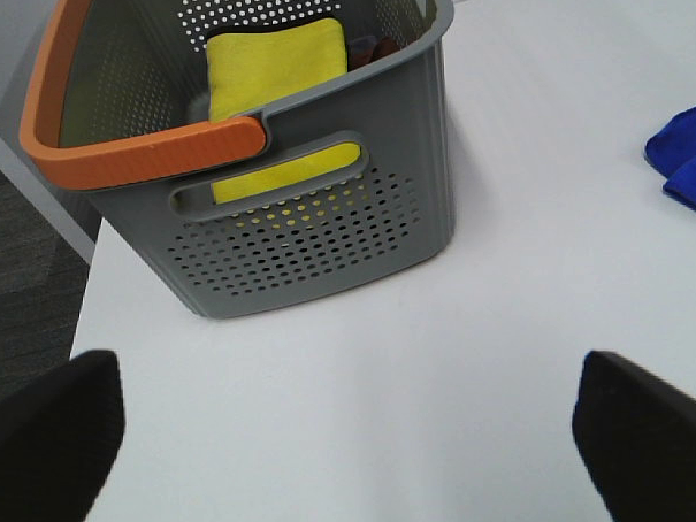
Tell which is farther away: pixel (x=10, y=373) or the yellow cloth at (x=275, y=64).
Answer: Pixel (x=10, y=373).
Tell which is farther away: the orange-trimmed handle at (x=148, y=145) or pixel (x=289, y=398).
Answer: Pixel (x=289, y=398).
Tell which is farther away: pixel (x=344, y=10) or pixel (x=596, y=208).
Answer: Pixel (x=344, y=10).
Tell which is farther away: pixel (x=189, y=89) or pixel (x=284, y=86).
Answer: Pixel (x=189, y=89).
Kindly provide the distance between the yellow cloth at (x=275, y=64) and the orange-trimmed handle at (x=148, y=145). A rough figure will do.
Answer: Approx. 292 millimetres.
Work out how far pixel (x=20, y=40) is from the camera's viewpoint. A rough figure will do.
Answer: Approx. 817 millimetres.
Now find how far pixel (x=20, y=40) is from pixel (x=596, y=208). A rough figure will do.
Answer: Approx. 816 millimetres.
